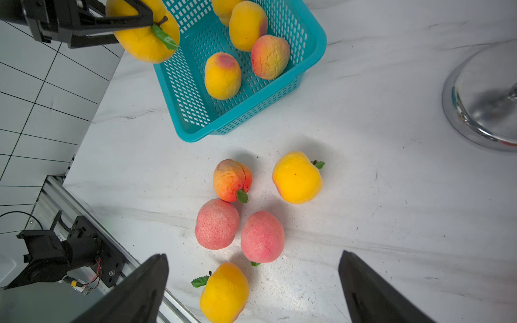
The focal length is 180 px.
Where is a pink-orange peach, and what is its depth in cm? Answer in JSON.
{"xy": [218, 216], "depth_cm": 29.5}
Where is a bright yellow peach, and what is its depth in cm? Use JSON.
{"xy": [221, 67], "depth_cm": 33.2}
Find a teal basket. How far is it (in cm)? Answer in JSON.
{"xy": [202, 115], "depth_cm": 37.6}
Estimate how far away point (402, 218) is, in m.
0.275
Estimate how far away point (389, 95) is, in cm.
30.7
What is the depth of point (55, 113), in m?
0.526
